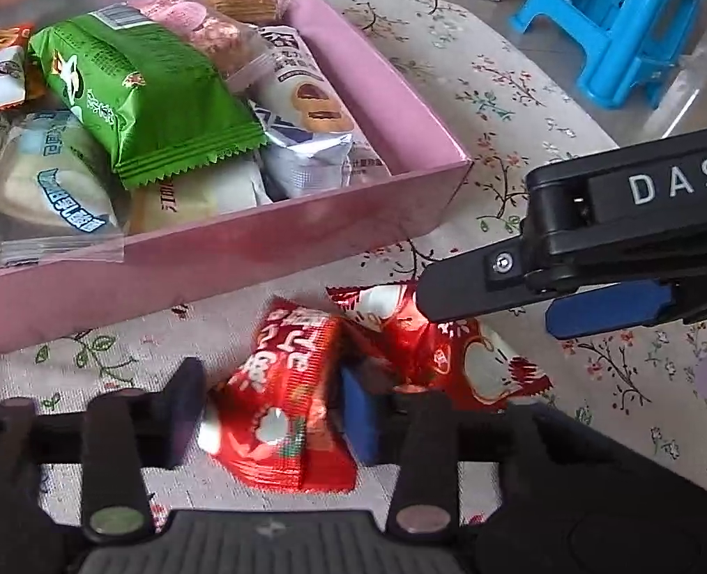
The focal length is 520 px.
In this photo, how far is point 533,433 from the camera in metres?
0.087

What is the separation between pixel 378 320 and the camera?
0.180 meters

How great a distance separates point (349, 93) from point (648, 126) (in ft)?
4.043

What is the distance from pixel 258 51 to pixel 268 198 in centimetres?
9.0

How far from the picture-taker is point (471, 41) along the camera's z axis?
363mm

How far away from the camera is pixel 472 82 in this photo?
325 millimetres

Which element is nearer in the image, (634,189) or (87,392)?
(634,189)

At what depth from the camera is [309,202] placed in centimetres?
16.1

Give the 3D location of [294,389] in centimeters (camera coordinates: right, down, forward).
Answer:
(-1.5, 2.7, 13.3)

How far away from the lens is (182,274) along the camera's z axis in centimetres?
15.9

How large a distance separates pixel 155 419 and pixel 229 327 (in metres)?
0.085

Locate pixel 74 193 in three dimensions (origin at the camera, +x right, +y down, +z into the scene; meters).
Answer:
(-0.080, -0.027, 0.134)

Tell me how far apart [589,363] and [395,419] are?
0.506ft

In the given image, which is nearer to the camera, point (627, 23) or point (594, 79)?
point (627, 23)

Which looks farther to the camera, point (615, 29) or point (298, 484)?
point (615, 29)

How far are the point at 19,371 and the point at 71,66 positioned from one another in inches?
4.68

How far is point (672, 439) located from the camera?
21.0 cm

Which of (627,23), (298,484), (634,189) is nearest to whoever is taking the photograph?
(634,189)

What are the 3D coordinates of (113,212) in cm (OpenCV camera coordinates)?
(-6.8, -2.1, 13.6)

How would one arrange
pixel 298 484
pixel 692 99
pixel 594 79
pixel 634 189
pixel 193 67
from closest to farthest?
pixel 634 189 → pixel 298 484 → pixel 193 67 → pixel 594 79 → pixel 692 99

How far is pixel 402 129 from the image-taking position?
0.228 m

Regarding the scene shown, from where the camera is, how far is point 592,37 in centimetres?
102.7
